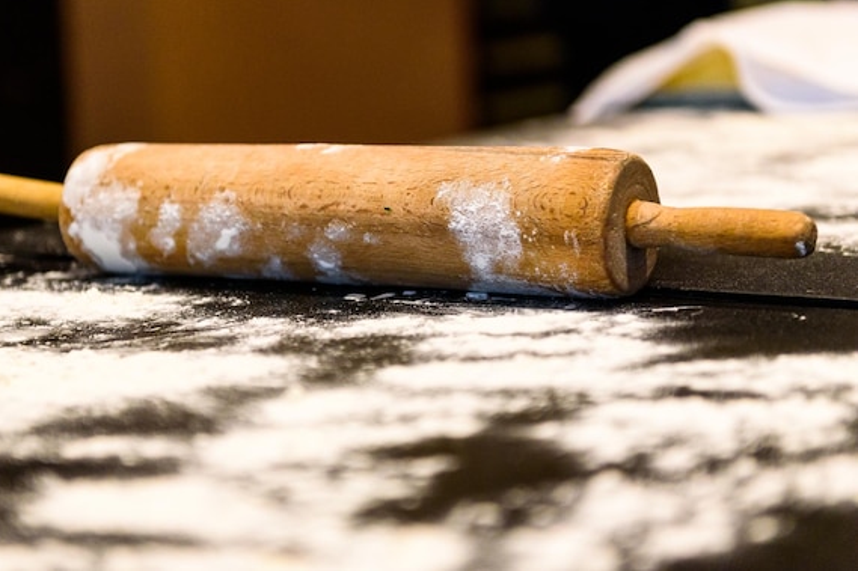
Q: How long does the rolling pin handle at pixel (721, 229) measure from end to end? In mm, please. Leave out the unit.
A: 84
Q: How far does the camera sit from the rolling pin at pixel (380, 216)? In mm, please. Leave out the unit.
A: 875
